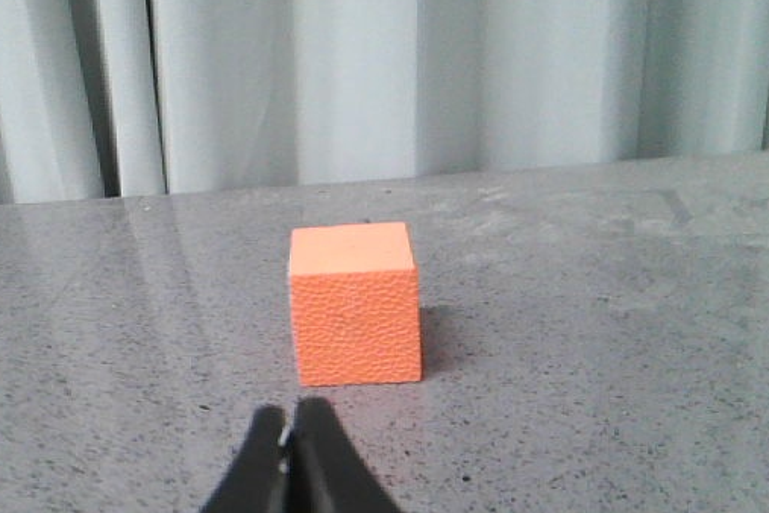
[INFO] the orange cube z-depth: 0.339 meters.
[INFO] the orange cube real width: 0.058 meters.
